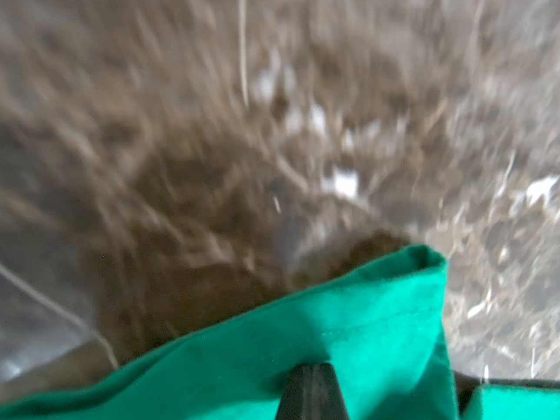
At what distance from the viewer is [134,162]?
6.5cm

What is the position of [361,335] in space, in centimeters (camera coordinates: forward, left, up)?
(9.4, -2.8, -3.9)

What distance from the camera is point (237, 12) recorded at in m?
0.062

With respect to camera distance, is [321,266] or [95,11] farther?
[321,266]

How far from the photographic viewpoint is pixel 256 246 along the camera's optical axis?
7.8cm

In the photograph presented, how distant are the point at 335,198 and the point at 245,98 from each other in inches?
1.34

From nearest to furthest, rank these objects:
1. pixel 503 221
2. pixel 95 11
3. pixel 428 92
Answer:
pixel 95 11
pixel 428 92
pixel 503 221

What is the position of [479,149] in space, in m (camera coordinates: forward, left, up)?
(0.093, -0.068, 0.019)

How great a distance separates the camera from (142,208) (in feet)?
0.222

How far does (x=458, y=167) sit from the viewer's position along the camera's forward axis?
93 millimetres

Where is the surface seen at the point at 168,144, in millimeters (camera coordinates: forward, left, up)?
(66, 23, 13)

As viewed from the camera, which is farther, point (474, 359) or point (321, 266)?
point (474, 359)

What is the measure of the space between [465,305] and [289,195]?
3.72 inches

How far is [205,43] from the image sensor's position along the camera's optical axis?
62 mm

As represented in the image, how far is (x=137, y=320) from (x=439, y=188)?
3.73 inches

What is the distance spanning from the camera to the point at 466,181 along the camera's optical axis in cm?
9.5

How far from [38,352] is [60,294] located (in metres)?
0.014

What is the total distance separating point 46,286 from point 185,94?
1.86 inches

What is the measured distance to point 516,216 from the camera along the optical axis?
0.360 feet

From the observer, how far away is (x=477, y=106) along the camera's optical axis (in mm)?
88

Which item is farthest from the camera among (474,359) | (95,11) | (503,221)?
(474,359)

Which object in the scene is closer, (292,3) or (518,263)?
(292,3)

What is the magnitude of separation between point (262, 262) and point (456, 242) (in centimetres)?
7.5
